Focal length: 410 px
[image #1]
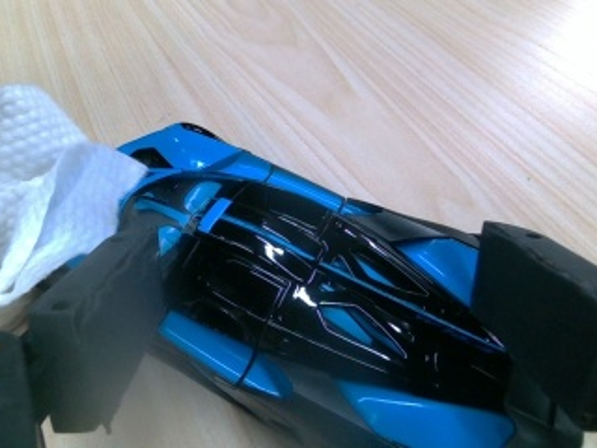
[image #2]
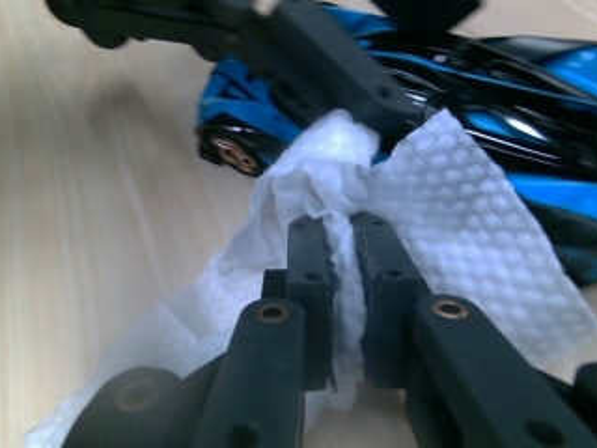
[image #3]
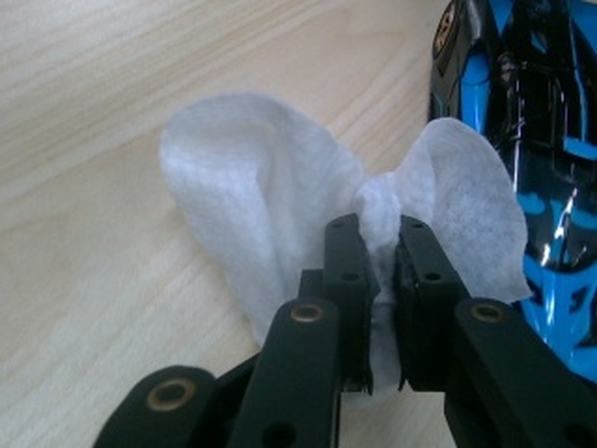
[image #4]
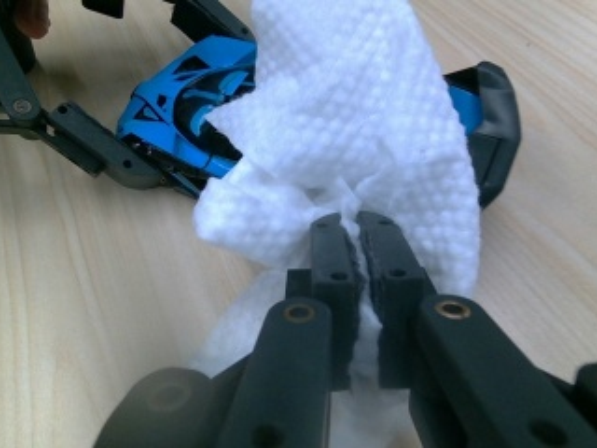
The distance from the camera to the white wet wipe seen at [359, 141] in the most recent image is 3.7 inches.
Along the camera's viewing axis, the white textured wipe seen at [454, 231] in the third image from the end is 3.2 inches out.
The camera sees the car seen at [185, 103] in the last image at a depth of 6.2 inches.
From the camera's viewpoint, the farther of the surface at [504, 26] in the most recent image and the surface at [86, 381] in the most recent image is the surface at [504, 26] in the most recent image.
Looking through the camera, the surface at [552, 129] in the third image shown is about 4.1 inches away.
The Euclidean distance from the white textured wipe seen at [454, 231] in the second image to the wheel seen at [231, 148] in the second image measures 3.1 inches.
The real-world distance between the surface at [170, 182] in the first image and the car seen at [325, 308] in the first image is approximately 2.5 inches.
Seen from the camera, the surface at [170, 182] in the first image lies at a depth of 4.9 inches.
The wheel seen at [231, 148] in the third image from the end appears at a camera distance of 5.3 inches.
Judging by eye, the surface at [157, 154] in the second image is 6.4 inches from the camera.
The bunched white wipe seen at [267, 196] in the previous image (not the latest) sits 3.6 inches from the camera.
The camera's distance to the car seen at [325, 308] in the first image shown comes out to 3.7 inches.
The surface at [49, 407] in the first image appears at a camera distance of 2.3 inches.
